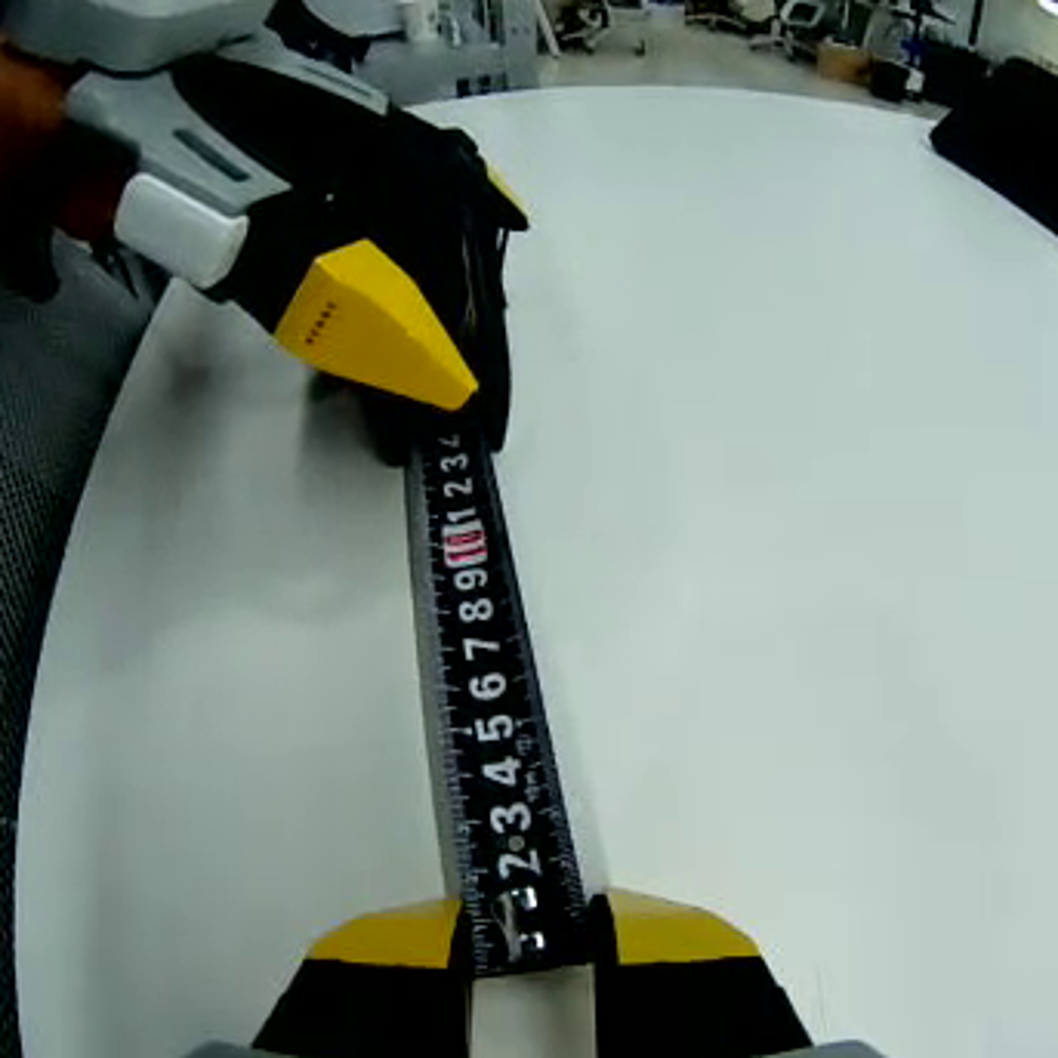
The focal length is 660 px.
required jaw opening for the tape measure at (498, 788): 2.4 cm
depth of the tape measure at (498, 788): 12.8 cm
